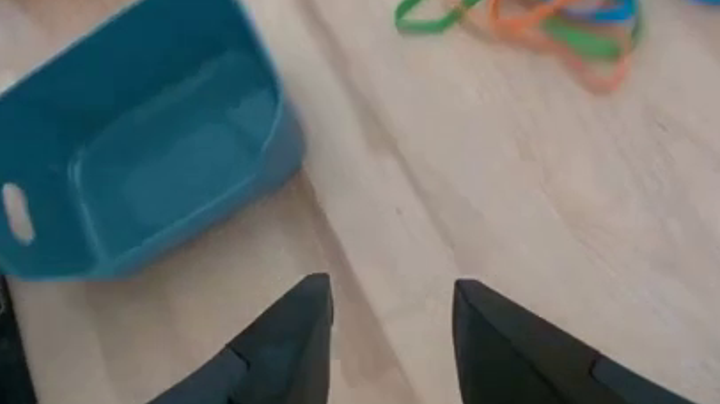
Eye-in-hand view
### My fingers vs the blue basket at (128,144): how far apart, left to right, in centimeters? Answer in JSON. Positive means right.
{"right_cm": -13.2}

